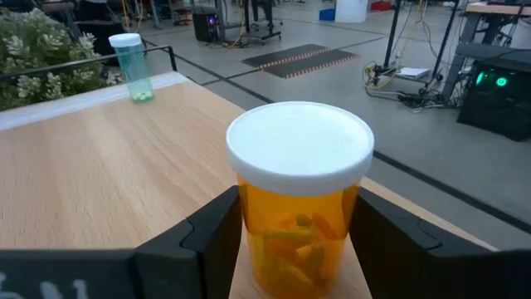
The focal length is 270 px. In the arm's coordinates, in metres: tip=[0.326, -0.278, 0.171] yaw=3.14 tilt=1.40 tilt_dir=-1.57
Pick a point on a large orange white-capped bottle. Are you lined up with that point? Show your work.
Large orange white-capped bottle: pixel (299, 207)
Going straight down, the gripper lands at: (296, 199)
Error right in the picture ≈ -0.001 m
Error up in the picture ≈ -0.022 m
Picture right, in the arm's axes = (cos(yaw), sin(yaw)) = (cos(3.14), sin(3.14)) = (-1.000, 0.002)
Picture up, in the arm's axes = (-sin(yaw), cos(yaw)) = (-0.002, -1.000)
Move = error right · picture right + error up · picture up = -0.001 · (-1.000, 0.002) + (-0.022) · (-0.002, -1.000) = (0.001, 0.022) m
Target = tip + move = (0.326, -0.278) + (0.001, 0.022) = (0.327, -0.256) m
Length of the move = √(0.001² + 0.022²) = 0.022 m
Lined up (within 0.02 m)? 0.022 ≥ 0.02, so no
